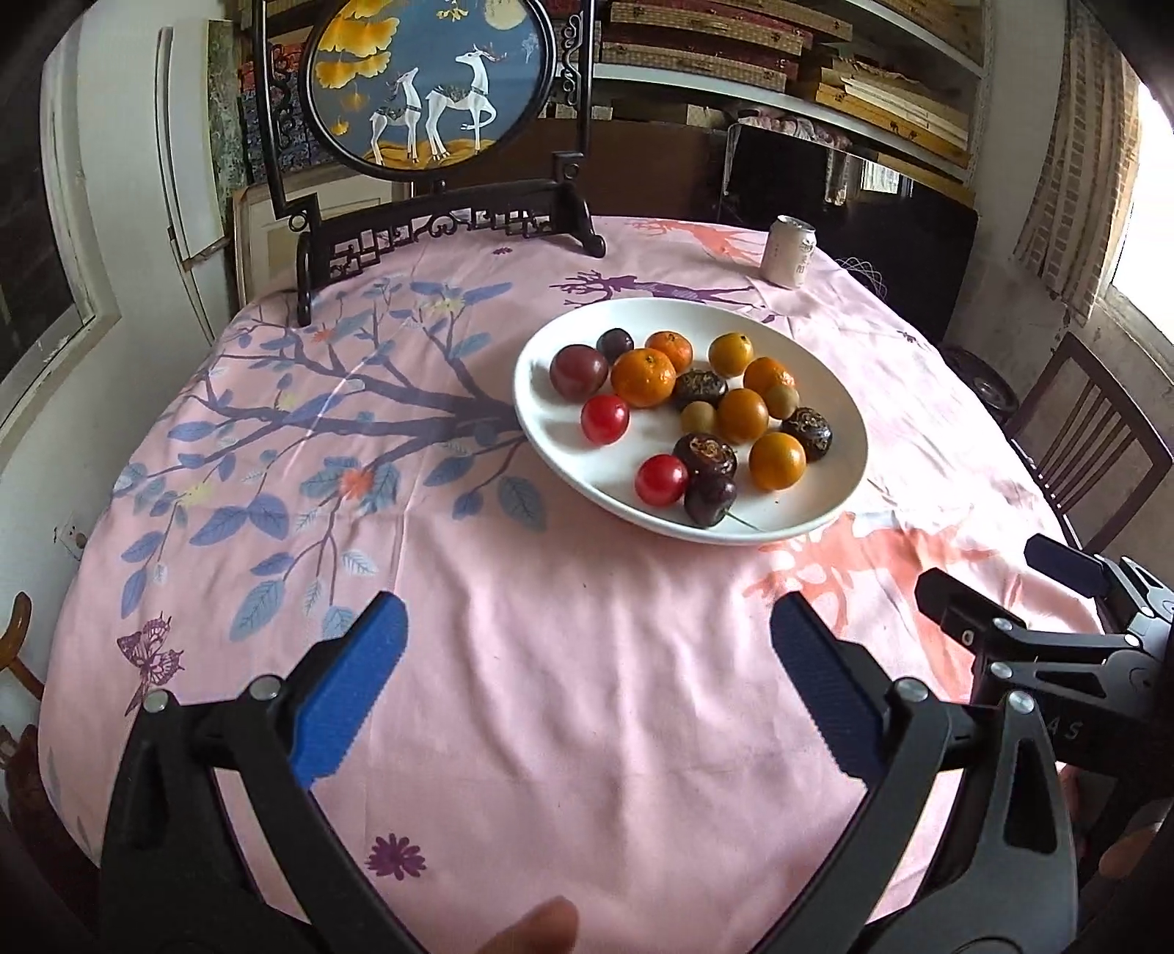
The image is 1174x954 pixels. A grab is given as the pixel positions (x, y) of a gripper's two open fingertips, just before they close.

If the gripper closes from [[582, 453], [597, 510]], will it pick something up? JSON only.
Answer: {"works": false, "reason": "misses"}

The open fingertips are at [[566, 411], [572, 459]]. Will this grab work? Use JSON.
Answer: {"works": false, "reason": "slips"}

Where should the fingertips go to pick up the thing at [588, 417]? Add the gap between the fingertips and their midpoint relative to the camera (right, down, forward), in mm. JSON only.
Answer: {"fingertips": [[561, 414], [645, 450]], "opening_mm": 61, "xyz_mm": [10, -22, 288]}

